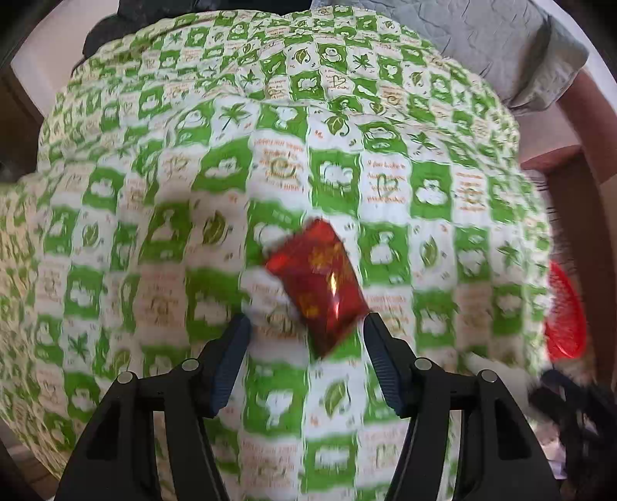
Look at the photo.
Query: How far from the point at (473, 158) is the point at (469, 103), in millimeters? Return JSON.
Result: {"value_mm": 176}
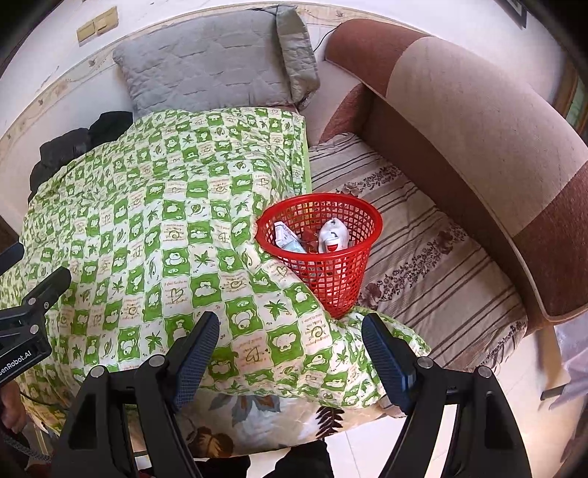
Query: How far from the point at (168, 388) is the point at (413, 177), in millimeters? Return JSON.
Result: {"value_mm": 614}
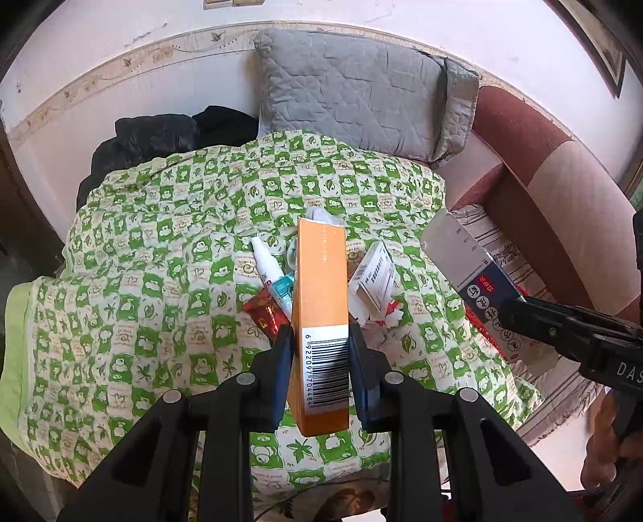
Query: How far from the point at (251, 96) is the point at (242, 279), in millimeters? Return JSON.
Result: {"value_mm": 608}
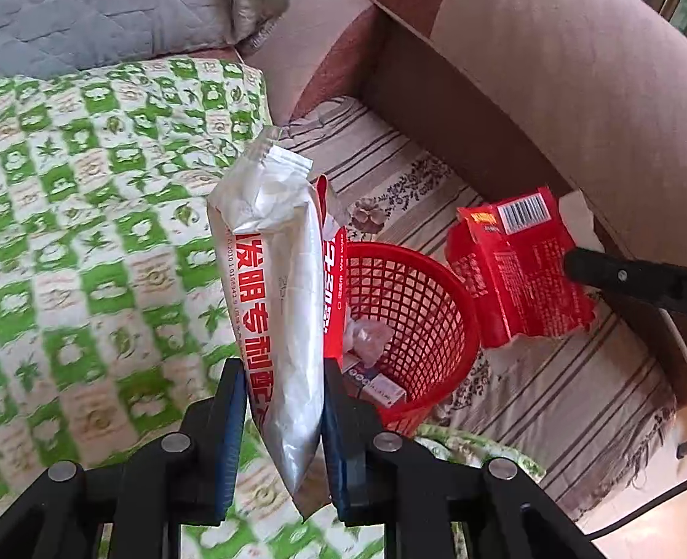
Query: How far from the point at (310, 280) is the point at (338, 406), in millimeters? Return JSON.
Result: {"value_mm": 33}
